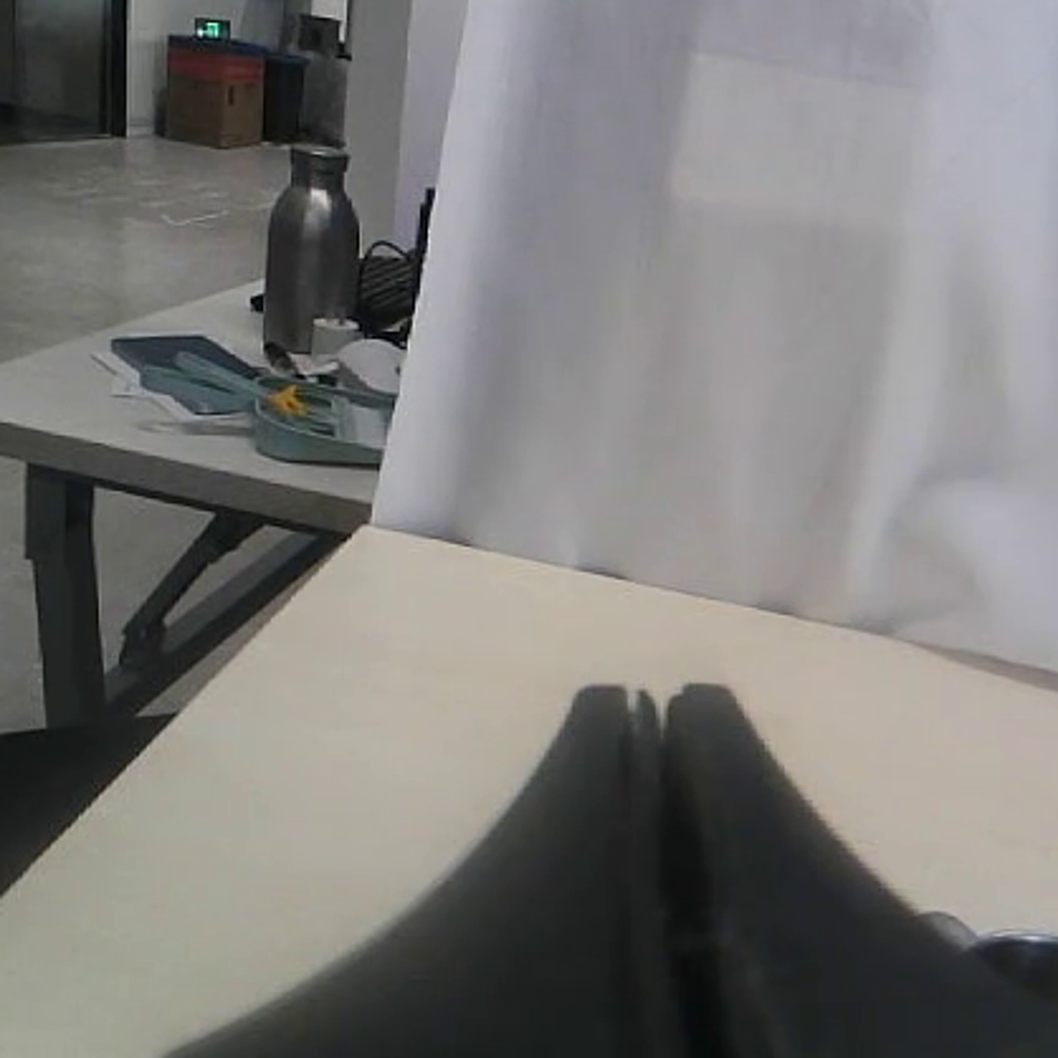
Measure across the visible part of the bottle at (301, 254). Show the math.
True size ≈ 8.4 cm
Edge pixels: (267, 252), (360, 258)
Size in the image = √((360 - 267)² + (258 - 252)²) = 93 px
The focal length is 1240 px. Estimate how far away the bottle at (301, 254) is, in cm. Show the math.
Depth = focal length × true size / size in the image = 1240 × 8.4 / 93 = 112.0 cm
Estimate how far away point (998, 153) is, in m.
0.64
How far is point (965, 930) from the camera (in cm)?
47.3
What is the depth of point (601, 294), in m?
0.71
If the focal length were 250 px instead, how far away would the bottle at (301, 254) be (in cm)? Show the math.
Depth = focal length × true size / size in the image = 250 × 8.4 / 93 = 22.6 cm
